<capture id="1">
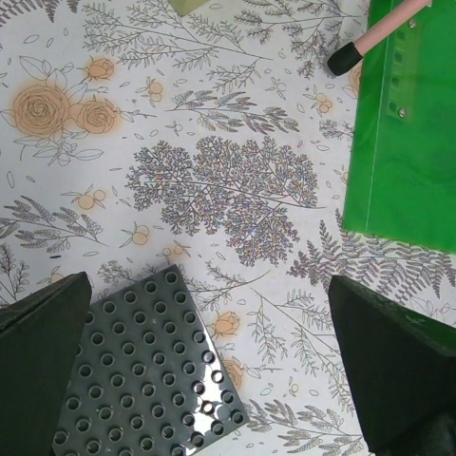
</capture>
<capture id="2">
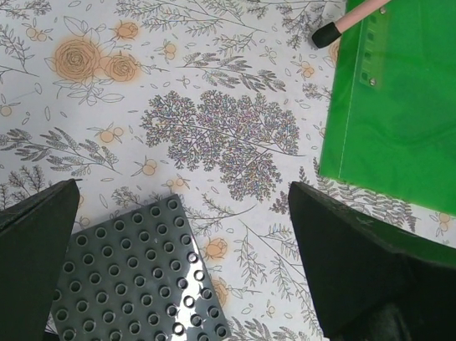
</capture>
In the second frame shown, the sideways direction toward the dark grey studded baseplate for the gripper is left.
